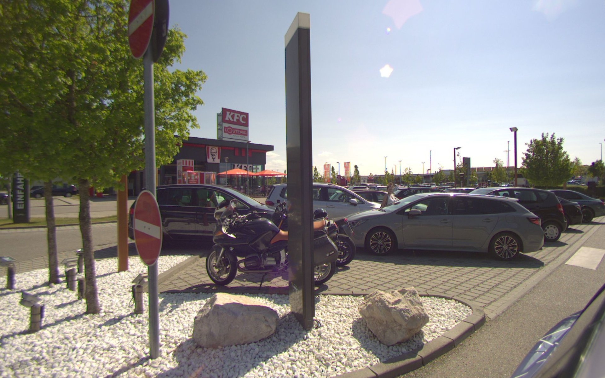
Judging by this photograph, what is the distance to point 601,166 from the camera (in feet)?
220

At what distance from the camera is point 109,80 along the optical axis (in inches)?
119

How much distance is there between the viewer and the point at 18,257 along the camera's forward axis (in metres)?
6.77

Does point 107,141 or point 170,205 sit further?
point 170,205

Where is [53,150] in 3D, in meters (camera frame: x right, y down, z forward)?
(-2.17, -0.30, 2.78)

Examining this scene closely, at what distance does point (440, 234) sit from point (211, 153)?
113ft

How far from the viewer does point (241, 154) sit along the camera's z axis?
41.1m

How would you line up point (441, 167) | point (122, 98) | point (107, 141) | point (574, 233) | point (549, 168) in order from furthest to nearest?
point (441, 167), point (549, 168), point (574, 233), point (107, 141), point (122, 98)

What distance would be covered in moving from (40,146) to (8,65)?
792 millimetres

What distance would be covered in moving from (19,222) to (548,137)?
31.0 m

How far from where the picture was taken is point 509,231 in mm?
6876

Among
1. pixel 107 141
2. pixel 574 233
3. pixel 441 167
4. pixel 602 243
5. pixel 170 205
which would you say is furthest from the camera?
pixel 441 167

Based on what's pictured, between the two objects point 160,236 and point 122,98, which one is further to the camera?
point 160,236

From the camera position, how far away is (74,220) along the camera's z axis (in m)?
13.2

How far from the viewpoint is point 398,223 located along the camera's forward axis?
23.0 feet

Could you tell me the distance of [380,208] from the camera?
8.45 meters

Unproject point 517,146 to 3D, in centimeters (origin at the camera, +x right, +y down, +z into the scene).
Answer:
(1705, -288, 2432)

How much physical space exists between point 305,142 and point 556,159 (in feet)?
87.4

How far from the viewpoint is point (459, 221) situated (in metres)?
6.93

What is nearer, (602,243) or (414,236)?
(414,236)

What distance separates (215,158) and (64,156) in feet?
121

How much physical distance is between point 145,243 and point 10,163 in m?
4.85

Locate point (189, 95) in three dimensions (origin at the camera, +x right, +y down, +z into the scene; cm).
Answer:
(-119, -94, 342)
